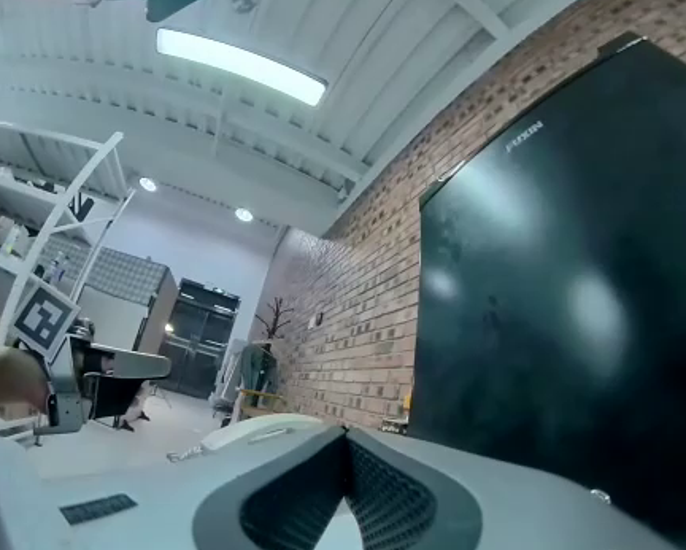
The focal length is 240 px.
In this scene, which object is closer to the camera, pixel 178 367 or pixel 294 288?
pixel 294 288

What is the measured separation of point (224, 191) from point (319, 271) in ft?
4.255

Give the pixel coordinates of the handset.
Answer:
(256, 429)

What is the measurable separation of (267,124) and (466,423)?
2354mm

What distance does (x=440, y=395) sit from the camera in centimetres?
21.9

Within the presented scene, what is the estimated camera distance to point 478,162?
287mm

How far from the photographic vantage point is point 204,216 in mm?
5634

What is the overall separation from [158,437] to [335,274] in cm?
254.1

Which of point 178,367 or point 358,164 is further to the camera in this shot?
point 178,367

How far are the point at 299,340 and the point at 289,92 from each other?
73.55 inches

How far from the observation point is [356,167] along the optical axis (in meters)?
2.168

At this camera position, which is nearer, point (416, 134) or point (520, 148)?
point (520, 148)

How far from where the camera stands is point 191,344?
542.1 cm

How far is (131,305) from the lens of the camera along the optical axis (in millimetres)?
2059

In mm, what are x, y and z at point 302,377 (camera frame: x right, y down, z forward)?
(-305, 746, 1645)

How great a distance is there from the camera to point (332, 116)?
189.5 cm

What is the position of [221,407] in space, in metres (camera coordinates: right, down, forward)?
(-2.569, 2.672, 4.222)

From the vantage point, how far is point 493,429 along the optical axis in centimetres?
15.0
